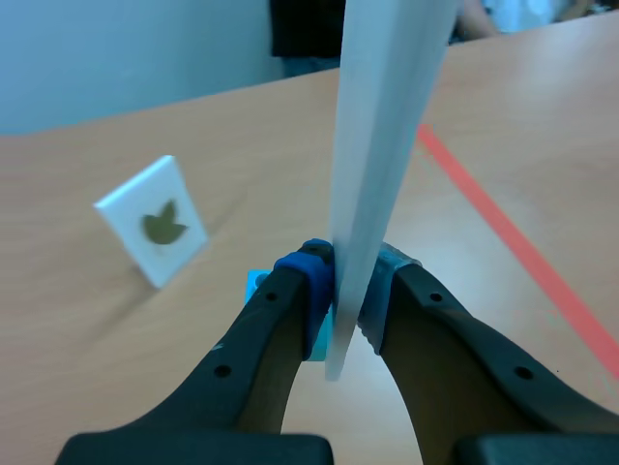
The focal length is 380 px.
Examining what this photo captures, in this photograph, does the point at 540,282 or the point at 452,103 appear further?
the point at 452,103

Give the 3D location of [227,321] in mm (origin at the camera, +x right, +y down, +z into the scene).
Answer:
(-65, 63, 292)

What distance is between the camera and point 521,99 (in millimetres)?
444

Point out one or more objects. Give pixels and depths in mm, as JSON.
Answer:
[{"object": "small card", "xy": [155, 221], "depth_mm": 271}, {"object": "white card", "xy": [381, 117], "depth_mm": 59}]

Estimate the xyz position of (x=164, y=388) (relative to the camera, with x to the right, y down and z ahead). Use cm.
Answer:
(-10.3, 10.4, 26.4)

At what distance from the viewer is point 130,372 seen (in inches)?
10.78

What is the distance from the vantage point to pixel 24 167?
0.434m

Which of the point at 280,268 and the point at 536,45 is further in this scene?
the point at 536,45

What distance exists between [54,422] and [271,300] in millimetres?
259

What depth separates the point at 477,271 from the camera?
30.2 centimetres

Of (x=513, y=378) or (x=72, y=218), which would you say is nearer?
(x=513, y=378)

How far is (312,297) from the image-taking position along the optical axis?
0.105 m

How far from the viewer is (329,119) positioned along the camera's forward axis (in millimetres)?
443

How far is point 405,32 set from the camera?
50 mm

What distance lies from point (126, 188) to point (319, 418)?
19.1 centimetres

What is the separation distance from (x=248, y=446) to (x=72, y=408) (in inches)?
11.22

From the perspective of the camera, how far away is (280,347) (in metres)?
0.083

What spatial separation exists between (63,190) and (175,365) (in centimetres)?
25.6
